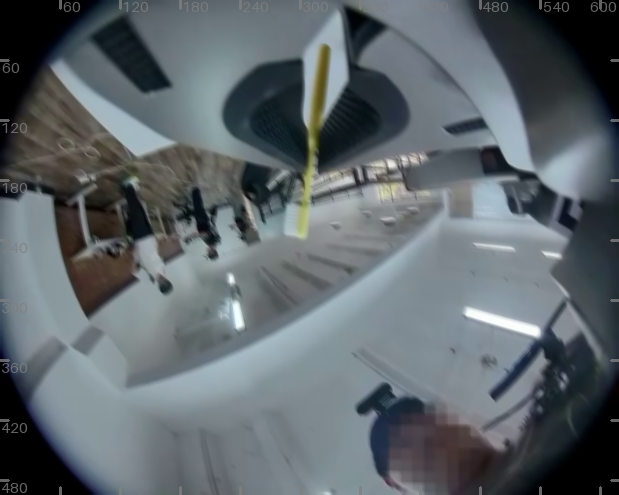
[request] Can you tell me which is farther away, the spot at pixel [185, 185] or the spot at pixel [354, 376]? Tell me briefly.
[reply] The spot at pixel [185, 185] is farther.
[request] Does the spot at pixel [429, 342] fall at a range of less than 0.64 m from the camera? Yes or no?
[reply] No.
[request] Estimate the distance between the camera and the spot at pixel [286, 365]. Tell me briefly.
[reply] Around 1.22 m.
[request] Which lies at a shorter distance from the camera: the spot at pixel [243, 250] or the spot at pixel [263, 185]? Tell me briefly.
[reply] The spot at pixel [263, 185] is in front.
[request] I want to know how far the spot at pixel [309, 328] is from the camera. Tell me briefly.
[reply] The camera is 1.31 m from the spot at pixel [309, 328].
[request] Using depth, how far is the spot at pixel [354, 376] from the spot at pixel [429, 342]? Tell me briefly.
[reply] About 1.27 m apart.
